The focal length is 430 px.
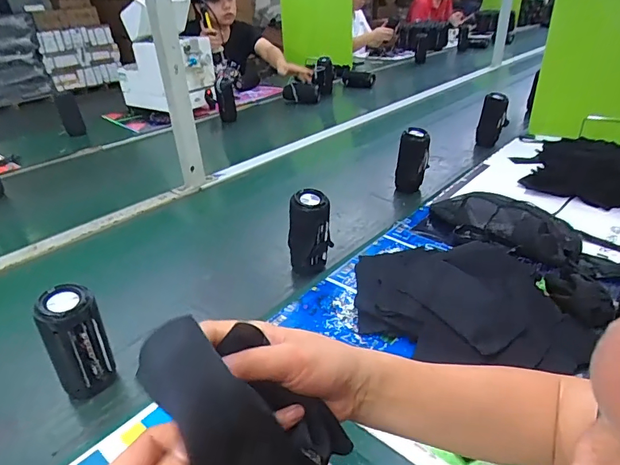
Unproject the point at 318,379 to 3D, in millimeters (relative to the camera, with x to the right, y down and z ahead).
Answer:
(6, 99, 290)

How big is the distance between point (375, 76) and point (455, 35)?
0.837m

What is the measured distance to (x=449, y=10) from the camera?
2331 millimetres

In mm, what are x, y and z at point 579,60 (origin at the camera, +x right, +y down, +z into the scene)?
(734, -468, 1175)

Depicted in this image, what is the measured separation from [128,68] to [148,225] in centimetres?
84.3

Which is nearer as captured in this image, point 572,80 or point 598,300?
point 598,300

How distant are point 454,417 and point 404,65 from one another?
1.937 m

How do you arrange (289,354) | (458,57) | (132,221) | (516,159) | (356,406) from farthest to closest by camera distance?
1. (458,57)
2. (516,159)
3. (132,221)
4. (356,406)
5. (289,354)

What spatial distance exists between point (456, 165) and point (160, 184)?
0.907m

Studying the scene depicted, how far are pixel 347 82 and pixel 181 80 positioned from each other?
97.9 cm

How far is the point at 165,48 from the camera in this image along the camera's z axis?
0.885 metres

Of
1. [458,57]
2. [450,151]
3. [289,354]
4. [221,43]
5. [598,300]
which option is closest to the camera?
[289,354]

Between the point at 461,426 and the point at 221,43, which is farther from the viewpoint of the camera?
the point at 221,43

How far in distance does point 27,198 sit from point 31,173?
67mm

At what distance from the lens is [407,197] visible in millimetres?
982

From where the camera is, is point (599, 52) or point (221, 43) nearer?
point (599, 52)

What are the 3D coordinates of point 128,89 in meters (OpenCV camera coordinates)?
(-0.662, -0.522, 1.578)

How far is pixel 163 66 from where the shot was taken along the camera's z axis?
92.8 centimetres

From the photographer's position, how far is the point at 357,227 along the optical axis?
0.871 m

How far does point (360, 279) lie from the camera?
68.6cm

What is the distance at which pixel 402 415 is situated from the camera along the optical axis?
336mm

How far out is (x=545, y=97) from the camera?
1197mm

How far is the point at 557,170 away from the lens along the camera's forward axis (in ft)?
3.030
